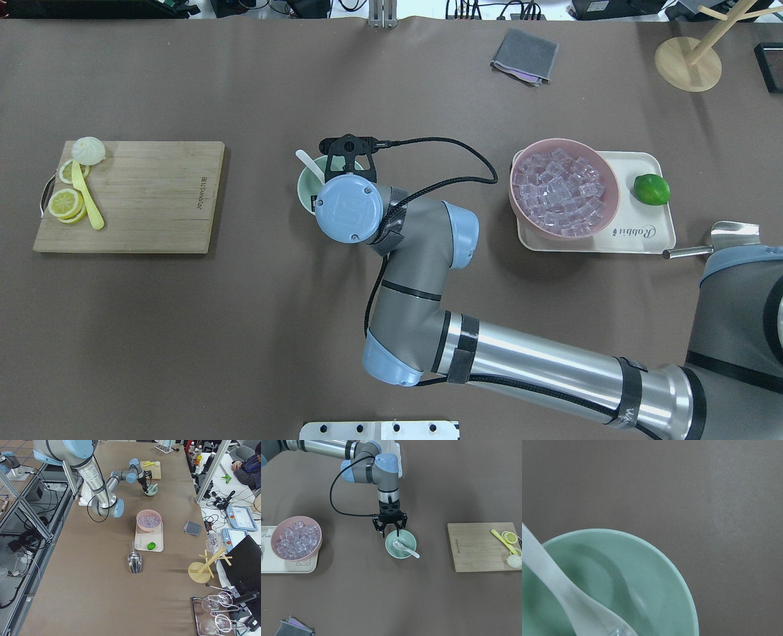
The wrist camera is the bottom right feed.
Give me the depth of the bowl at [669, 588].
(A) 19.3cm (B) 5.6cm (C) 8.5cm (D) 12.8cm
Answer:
(A)
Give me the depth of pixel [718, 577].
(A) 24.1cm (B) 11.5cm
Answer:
(A)
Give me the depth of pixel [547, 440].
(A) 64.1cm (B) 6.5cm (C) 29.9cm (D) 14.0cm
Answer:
(C)
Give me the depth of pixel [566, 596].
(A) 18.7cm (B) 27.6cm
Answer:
(A)
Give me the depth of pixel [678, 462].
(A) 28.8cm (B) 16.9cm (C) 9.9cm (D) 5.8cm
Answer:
(A)
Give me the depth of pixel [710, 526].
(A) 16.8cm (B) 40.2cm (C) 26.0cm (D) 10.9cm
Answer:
(C)
